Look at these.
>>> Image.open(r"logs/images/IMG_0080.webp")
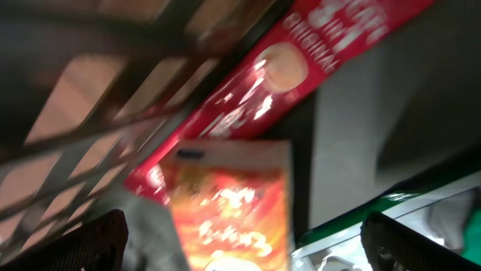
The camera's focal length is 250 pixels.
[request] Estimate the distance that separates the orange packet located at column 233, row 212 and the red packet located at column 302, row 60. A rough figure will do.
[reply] approximately 63 mm
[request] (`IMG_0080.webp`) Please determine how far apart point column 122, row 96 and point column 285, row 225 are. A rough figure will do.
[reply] approximately 73 mm
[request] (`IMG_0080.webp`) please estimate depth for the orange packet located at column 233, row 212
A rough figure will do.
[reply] approximately 96 mm
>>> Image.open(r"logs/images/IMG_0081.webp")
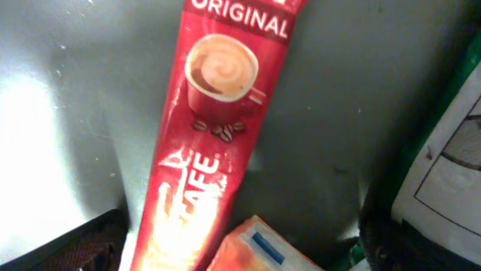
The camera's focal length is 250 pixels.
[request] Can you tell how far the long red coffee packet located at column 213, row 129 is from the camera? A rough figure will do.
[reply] approximately 75 mm
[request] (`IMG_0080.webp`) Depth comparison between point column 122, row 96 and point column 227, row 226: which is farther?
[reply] point column 227, row 226
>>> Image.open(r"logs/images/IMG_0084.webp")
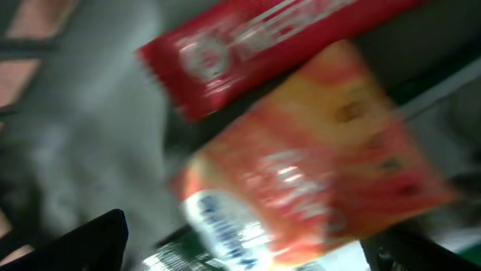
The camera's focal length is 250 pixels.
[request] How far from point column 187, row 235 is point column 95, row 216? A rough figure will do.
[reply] approximately 56 mm
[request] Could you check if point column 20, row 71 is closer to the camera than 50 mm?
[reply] nope
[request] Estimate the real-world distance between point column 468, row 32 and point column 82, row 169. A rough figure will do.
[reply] approximately 165 mm
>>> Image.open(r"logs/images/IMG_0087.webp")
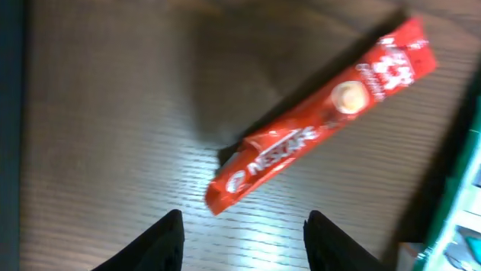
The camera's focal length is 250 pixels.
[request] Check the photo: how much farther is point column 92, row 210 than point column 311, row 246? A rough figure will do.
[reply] approximately 83 mm
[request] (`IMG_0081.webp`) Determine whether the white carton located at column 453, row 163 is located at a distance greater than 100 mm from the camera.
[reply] nope
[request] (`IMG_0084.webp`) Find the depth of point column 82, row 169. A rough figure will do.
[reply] approximately 125 mm
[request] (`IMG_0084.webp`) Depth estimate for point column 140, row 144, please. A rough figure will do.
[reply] approximately 111 mm
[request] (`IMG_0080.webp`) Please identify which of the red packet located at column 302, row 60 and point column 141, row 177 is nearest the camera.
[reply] the red packet located at column 302, row 60
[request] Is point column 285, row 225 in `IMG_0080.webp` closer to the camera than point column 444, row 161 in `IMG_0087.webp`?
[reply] yep
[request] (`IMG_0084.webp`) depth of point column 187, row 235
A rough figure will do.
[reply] approximately 130 mm
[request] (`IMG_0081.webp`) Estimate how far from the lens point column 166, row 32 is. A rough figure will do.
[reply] approximately 75 mm
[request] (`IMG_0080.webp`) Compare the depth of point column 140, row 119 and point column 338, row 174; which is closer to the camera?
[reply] point column 140, row 119
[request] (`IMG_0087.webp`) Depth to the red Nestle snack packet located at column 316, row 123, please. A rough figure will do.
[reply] approximately 138 mm
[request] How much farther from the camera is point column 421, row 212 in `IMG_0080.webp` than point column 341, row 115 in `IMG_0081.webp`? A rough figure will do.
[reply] 23 mm
